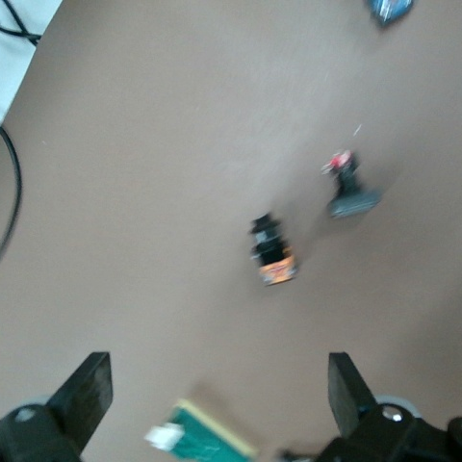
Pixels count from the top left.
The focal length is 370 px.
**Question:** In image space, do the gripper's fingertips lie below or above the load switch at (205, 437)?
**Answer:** above

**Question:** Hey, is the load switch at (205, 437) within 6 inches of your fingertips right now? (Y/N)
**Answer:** N

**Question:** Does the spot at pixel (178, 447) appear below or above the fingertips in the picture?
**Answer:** below

